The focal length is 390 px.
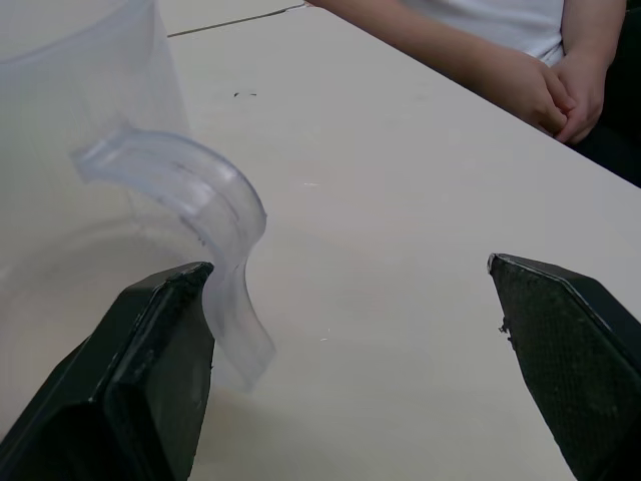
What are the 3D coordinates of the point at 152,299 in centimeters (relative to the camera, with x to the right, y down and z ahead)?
(-2.9, 1.1, 6.9)

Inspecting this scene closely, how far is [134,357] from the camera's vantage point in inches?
2.30

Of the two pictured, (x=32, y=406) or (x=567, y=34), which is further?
(x=567, y=34)

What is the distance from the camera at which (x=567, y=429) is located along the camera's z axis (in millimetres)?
70

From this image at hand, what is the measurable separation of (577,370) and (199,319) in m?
0.07

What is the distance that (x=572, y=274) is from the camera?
7.6 centimetres

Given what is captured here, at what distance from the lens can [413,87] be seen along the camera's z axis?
31.3 cm

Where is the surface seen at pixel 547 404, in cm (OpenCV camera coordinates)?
(4.4, 3.2, 7.6)

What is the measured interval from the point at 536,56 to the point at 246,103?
0.52m

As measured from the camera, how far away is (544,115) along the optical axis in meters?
0.45

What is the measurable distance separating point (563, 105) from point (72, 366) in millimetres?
566

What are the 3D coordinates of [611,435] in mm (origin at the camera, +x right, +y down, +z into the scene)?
(45, 31, 60)

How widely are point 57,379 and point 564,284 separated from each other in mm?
86

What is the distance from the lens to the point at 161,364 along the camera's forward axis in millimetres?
63

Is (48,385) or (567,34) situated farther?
(567,34)

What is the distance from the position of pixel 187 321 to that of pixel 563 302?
0.07 meters

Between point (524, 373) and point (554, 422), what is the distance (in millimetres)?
13

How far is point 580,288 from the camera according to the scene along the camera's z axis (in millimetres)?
71

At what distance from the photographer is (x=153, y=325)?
0.06 m

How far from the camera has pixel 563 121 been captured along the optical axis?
464mm
